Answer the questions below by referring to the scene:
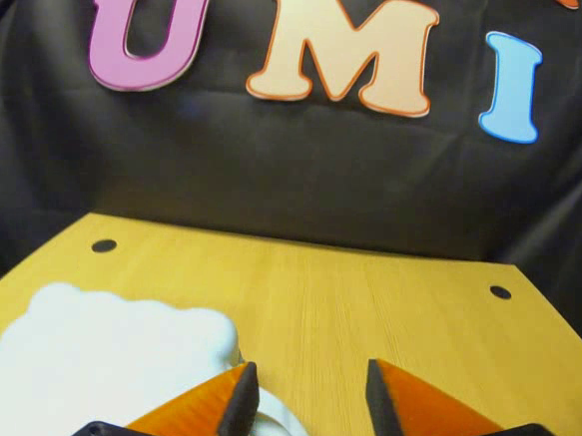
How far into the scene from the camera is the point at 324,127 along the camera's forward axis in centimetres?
54.0

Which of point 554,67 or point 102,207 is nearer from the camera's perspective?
point 554,67

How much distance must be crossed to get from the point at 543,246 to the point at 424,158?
41.4 cm

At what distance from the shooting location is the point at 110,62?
18.84 inches

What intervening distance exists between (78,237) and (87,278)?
16.7cm

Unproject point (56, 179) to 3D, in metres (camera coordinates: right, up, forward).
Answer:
(-0.578, 0.119, 0.625)

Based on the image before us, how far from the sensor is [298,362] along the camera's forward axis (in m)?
0.357

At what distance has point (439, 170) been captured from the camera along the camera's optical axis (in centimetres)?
56.8

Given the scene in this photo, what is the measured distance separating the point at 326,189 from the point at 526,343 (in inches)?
19.51

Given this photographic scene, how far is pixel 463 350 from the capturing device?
39.2 cm

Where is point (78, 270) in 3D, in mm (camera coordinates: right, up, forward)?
(-391, -100, 482)

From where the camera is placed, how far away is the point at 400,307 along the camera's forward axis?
18.86 inches

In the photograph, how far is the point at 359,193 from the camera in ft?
1.977

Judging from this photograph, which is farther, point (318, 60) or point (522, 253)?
point (522, 253)

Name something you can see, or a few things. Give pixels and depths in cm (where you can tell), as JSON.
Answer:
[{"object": "tabletop", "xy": [379, 311], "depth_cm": 46.6}, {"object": "suitcase", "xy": [90, 371]}]

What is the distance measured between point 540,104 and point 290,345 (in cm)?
70.4

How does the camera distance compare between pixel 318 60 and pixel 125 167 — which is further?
pixel 125 167

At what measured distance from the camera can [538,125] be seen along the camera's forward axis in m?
0.498
